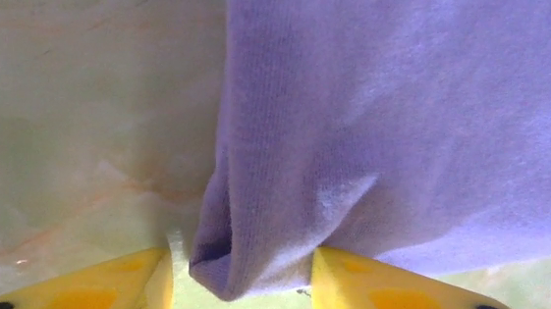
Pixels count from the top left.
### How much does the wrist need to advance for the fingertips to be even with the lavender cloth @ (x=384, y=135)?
Roughly 11 mm.

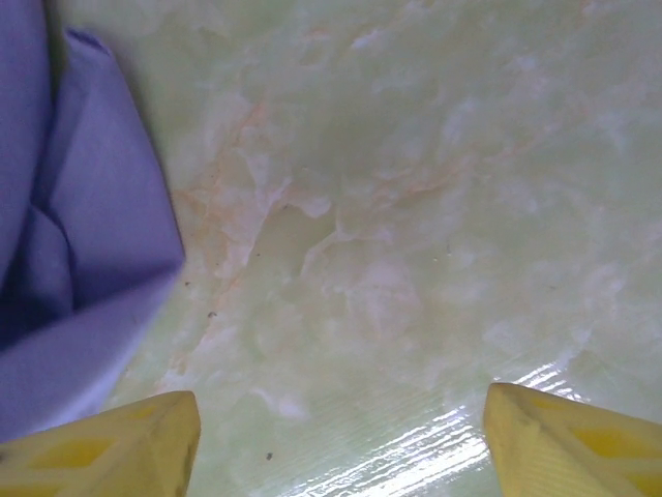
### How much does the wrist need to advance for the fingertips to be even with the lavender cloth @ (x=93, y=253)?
Roughly 105 mm.

